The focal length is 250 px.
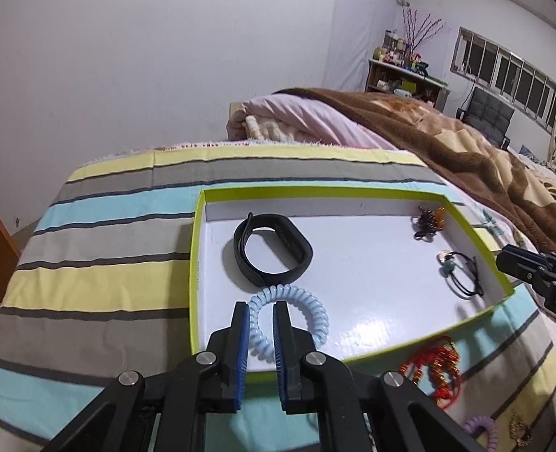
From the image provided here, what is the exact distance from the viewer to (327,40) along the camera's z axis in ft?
4.67

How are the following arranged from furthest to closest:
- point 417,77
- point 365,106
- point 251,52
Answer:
1. point 417,77
2. point 251,52
3. point 365,106

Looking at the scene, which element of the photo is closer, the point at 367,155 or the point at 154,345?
the point at 154,345

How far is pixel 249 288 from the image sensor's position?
175 millimetres

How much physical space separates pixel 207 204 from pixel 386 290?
0.548 feet

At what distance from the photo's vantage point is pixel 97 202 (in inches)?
9.01

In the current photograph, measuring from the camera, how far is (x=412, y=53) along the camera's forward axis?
5.959 ft

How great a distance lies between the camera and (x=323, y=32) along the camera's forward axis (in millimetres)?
1358

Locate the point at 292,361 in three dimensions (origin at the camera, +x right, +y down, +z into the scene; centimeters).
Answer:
(0.5, 4.5, 7.7)

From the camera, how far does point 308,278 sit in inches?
7.41

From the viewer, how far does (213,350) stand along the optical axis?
0.08 meters

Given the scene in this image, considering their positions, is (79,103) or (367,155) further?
(79,103)

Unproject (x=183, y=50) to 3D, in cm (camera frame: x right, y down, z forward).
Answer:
(-41.2, -81.3, 89.3)

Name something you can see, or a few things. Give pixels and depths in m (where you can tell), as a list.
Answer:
- purple spiral tie (483, 427)
- black wristband (273, 250): 0.206 m
- round charm (449, 267): 0.204 m
- pale blue spiral hair tie (291, 318)
- brown blanket (472, 149)

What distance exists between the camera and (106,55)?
2.182 ft

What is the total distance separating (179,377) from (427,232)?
0.897 ft

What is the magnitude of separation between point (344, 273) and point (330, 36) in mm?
1889

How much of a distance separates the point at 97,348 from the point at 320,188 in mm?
224
